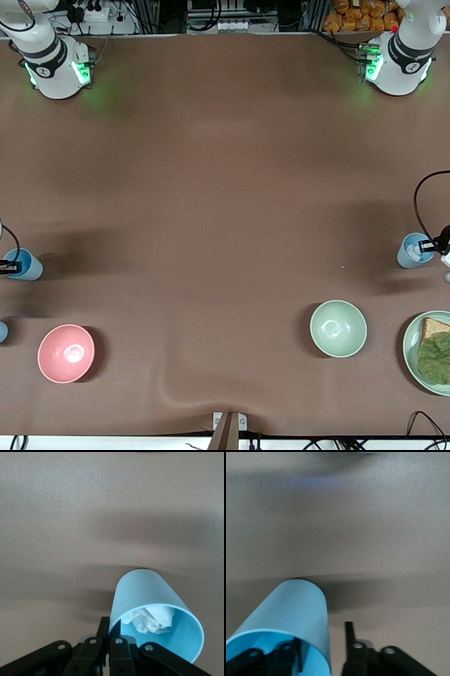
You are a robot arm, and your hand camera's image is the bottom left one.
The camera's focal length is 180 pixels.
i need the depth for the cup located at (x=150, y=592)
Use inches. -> ~5.5 inches
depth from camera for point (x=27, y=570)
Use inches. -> ~8.4 inches
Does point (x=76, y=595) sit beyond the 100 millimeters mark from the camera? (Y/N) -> Y
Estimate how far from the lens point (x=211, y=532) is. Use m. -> ~0.188 meters
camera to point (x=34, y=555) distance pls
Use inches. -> ~8.2 inches
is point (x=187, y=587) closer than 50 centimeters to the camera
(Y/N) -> Y
